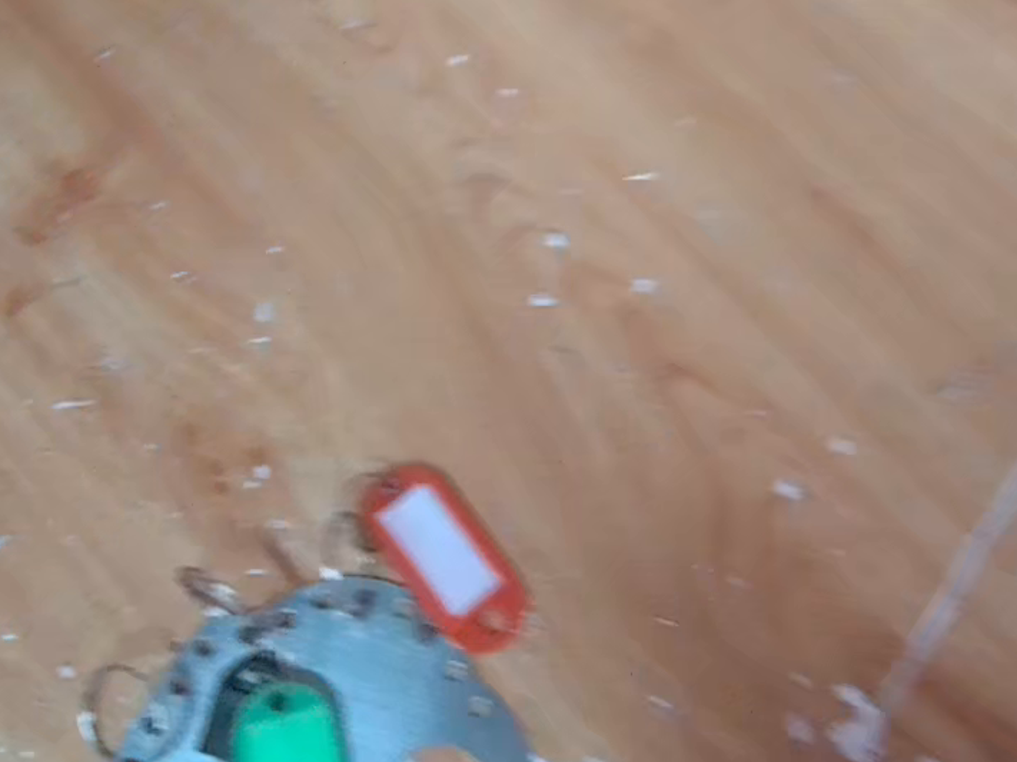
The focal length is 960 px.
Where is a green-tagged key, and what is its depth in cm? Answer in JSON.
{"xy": [283, 729], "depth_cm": 21.7}
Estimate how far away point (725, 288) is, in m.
0.266
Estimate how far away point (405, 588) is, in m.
0.236
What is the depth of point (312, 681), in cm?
22.8
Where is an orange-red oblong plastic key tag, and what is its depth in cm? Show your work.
Location: (416, 515)
Edge pixels: (384, 471), (508, 644)
Apparent size = √((508 − 384)² + (644 − 471)²) = 213 px
Actual size ≈ 5.2 cm
Distance = focal length × actual size ÷ apparent size = 960 × 5.2 ÷ 213 = 23.4 cm
